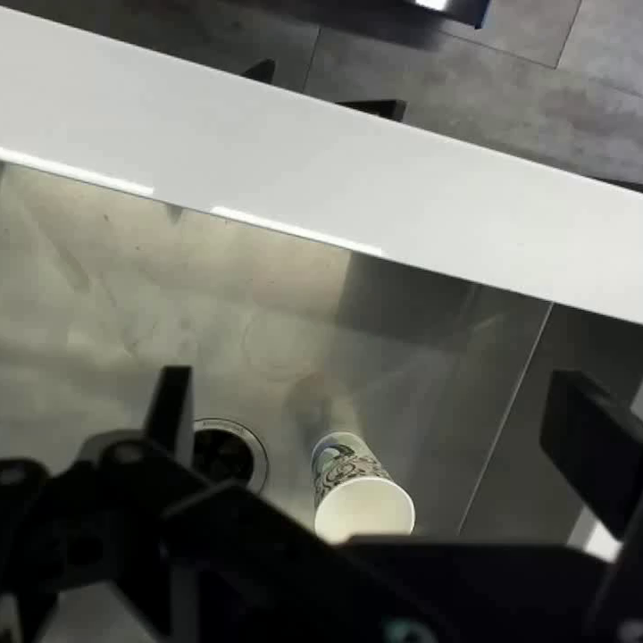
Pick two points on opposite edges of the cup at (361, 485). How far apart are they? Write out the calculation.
Actual size: about 7.4 cm
Opposite edges: (314, 487), (397, 484)
Apparent size = sqrt((397 - 314)^2 + (487 - 484)^2) = 83 px
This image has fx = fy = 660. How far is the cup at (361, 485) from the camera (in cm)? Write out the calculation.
Depth = focal length * actual size / apparent size = 660 * 7.4 / 83 = 58.8 cm
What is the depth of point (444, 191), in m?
0.434
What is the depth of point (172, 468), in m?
0.111
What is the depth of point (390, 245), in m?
0.440
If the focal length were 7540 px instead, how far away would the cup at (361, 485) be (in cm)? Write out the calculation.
Depth = focal length * actual size / apparent size = 7540 * 7.4 / 83 = 672.2 cm
